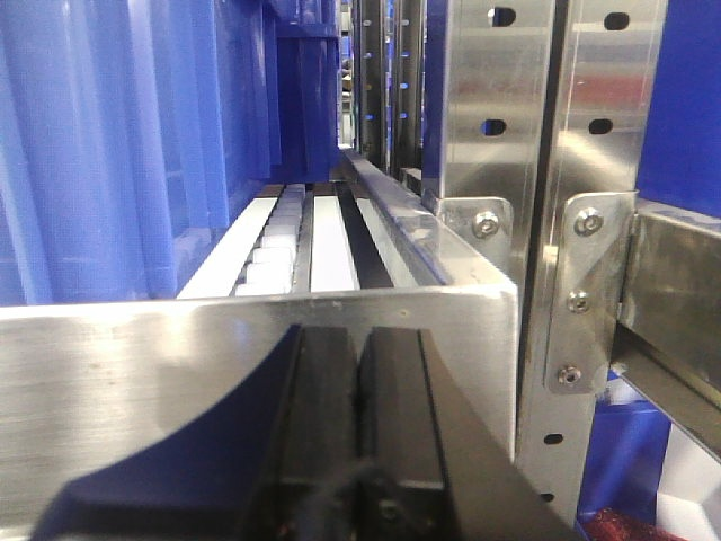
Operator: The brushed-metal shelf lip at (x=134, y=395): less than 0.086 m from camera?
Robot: no
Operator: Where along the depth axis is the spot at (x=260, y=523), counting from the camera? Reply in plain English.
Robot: Somewhere near 0.062 m.
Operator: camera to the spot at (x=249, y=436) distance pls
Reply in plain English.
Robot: 0.075 m.
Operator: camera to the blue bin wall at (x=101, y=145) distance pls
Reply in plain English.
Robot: 0.154 m or so.
